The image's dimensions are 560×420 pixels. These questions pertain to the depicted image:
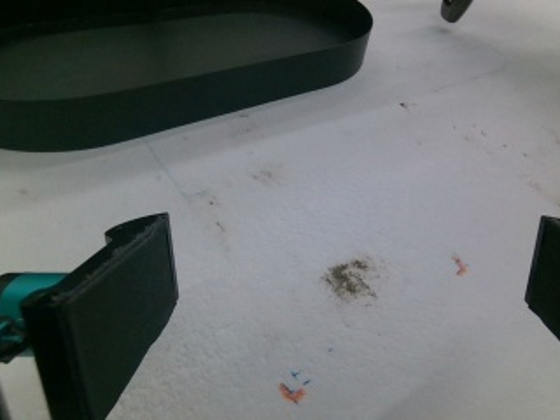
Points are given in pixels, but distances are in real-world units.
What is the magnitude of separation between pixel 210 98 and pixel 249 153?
0.043m

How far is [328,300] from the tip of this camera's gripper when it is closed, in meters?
0.058

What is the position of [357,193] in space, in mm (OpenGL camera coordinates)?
(44, 9, -209)

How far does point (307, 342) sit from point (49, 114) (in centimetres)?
16.6

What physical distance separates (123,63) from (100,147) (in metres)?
0.094

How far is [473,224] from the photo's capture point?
20.0 cm

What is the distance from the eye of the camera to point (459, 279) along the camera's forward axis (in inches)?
6.84

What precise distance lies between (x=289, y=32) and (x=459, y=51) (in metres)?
0.177

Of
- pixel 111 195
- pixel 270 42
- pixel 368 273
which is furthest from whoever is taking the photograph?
pixel 270 42

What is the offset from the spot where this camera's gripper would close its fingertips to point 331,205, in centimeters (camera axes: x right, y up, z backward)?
(0.8, 1.0, -8.9)

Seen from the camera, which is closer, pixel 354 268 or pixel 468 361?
pixel 468 361

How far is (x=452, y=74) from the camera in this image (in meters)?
0.332

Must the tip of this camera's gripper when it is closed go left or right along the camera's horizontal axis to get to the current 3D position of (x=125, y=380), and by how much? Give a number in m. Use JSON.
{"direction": "left", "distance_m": 0.049}

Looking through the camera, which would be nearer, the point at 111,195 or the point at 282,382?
the point at 282,382

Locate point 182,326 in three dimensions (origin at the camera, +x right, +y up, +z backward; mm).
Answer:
(-37, -45, -149)

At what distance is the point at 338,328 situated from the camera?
15.3 centimetres

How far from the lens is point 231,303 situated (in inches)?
6.19

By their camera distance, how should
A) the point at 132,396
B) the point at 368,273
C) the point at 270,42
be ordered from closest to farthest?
the point at 132,396, the point at 368,273, the point at 270,42

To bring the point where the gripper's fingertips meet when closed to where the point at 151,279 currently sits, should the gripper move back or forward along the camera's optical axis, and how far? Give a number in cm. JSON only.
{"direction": "back", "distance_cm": 2.9}

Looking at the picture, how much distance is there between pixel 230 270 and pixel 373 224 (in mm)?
77

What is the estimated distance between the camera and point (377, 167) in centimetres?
22.7

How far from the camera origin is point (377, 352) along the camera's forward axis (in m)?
0.146

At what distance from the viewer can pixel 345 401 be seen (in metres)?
0.133

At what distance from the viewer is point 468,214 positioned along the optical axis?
20.4cm

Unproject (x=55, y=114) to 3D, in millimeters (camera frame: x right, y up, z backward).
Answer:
(-111, 47, -198)

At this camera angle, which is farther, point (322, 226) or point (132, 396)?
point (322, 226)

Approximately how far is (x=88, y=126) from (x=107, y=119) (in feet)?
0.033
